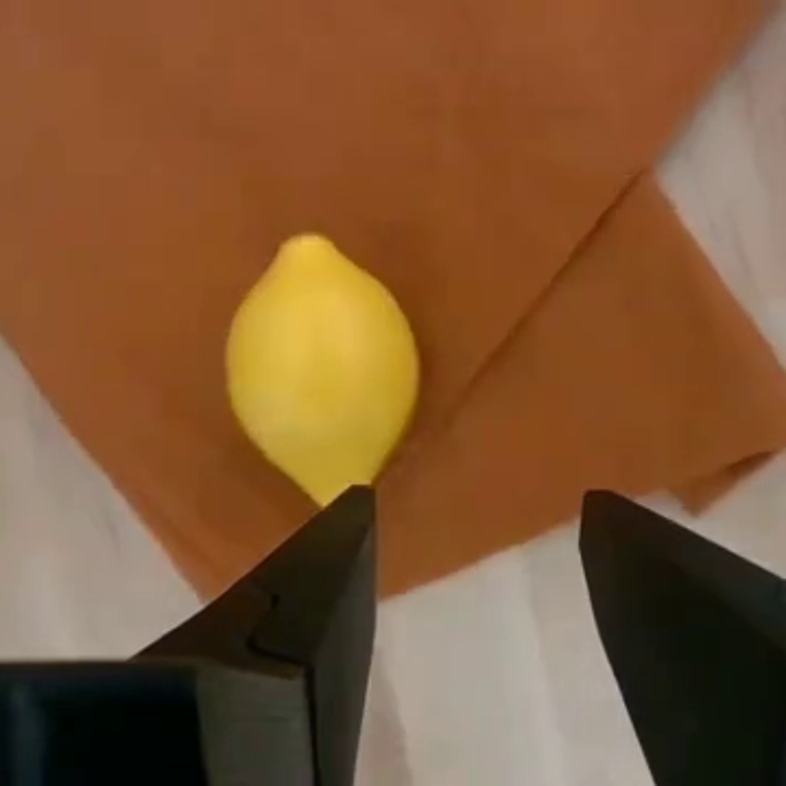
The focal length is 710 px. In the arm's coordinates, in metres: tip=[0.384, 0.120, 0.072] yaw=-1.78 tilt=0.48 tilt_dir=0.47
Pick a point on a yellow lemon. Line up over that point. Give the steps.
Yellow lemon: pixel (324, 370)
Spot straight below the gripper: (533, 477)
Error right in the picture: about -0.040 m
Error up in the picture: about 0.025 m
Picture right, in the arm's axes = (cos(yaw), sin(yaw)) = (cos(-1.78), sin(-1.78)) = (-0.208, -0.978)
Picture up, in the arm's axes = (-sin(yaw), cos(yaw)) = (0.978, -0.208)
Move = error right * picture right + error up * picture up = -0.040 * (-0.208, -0.978) + 0.025 * (0.978, -0.208) = (0.033, 0.034) m
New position = tip + move = (0.384, 0.120) + (0.033, 0.034) = (0.417, 0.154) m
Length of the move = sqrt(0.033^2 + 0.034^2) = 0.047 m
Lined up before moving (within 0.02 m)? 0.047 >= 0.02, so no
